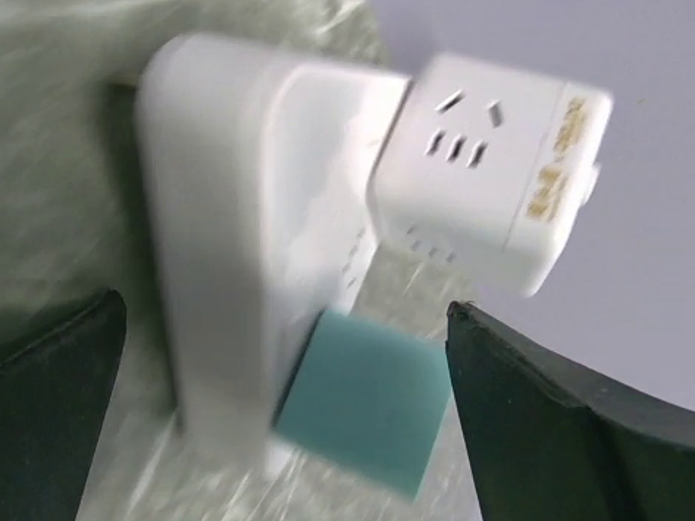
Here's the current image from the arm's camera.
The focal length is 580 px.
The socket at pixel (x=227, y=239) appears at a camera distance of 0.131 m.
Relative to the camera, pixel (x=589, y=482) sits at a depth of 0.077 m.
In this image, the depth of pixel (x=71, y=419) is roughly 0.116 m.
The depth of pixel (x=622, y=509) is 0.070 m.
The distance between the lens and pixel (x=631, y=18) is 0.190 m.
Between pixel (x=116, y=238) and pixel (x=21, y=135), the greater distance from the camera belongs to pixel (x=116, y=238).
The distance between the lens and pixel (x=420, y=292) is 0.356 m.
